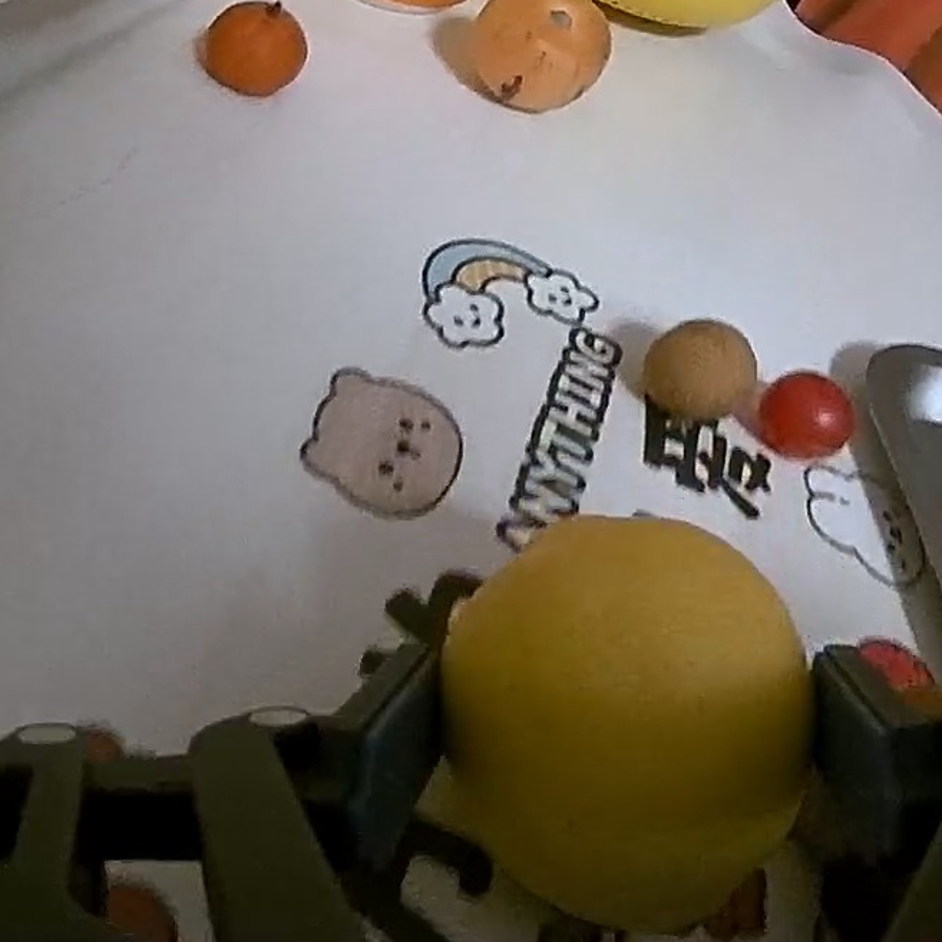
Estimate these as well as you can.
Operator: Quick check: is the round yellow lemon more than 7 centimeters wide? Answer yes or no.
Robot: No.
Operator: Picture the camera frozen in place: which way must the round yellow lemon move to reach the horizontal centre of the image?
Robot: Left.
